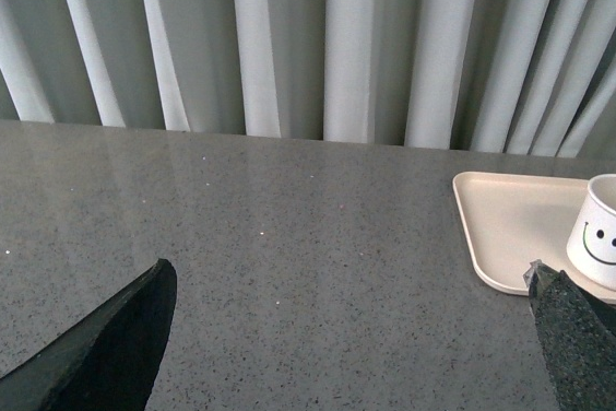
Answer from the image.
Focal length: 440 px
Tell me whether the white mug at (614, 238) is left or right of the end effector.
right
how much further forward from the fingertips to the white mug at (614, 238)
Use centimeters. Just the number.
24
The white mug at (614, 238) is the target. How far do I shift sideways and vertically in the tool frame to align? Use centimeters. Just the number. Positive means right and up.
(28, -17)
